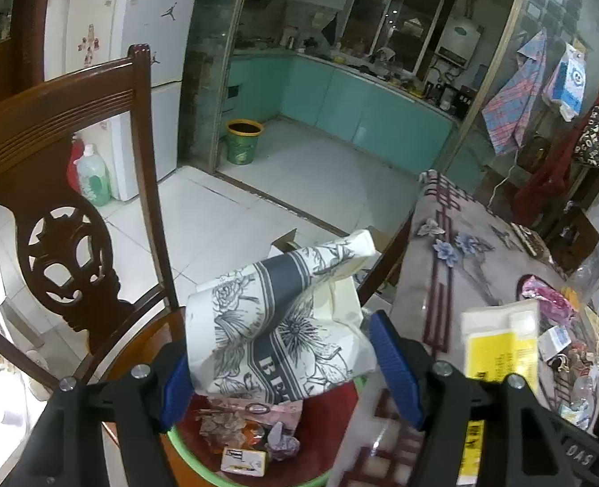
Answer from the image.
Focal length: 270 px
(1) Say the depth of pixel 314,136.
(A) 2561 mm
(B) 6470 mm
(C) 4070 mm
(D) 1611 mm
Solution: (A) 2561 mm
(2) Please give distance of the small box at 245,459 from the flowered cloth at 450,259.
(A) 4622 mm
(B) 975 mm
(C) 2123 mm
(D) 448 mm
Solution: (D) 448 mm
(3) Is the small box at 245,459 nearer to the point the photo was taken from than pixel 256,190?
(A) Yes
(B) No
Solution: (A) Yes
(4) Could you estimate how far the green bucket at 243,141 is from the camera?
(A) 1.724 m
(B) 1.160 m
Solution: (A) 1.724 m
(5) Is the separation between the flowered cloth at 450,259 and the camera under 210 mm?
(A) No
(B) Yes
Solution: (A) No
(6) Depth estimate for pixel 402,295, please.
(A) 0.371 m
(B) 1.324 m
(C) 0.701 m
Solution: (A) 0.371 m
